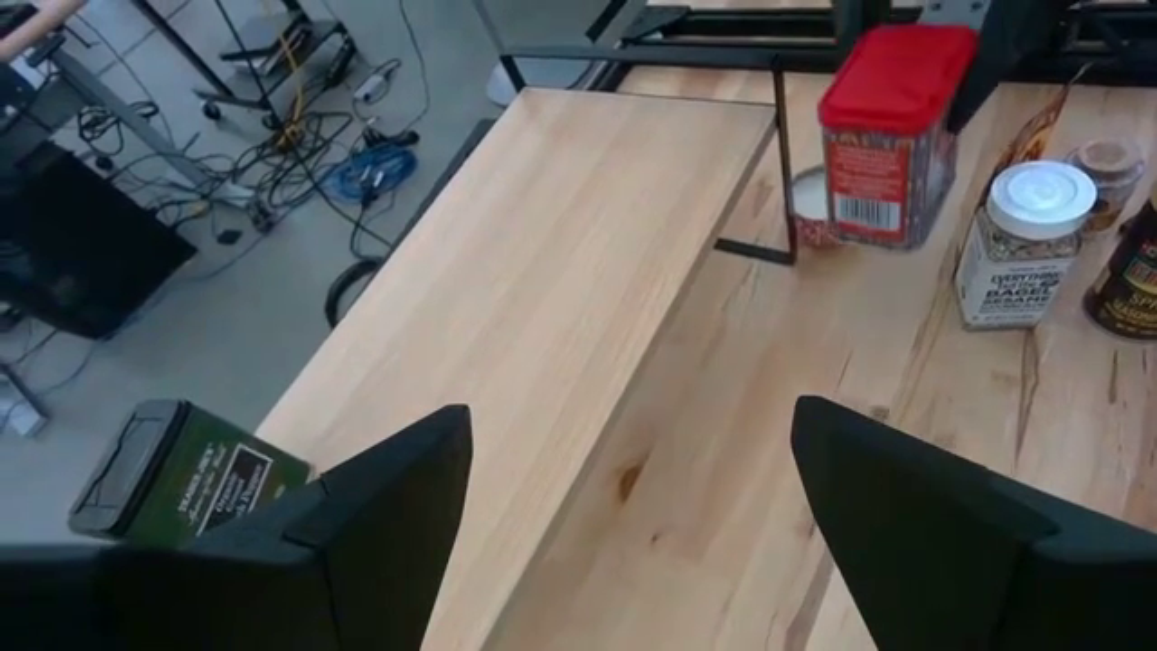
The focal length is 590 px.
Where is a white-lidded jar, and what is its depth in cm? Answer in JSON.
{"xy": [1022, 246], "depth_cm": 31.0}
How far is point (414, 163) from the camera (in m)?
2.000
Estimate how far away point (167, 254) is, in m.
2.134
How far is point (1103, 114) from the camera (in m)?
0.435
